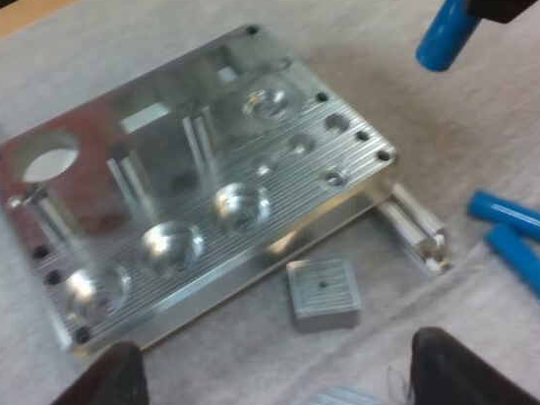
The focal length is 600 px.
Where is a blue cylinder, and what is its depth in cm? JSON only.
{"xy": [516, 255], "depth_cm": 39.7}
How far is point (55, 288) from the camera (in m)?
0.37
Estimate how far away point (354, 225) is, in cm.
43.9
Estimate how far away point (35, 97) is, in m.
0.55
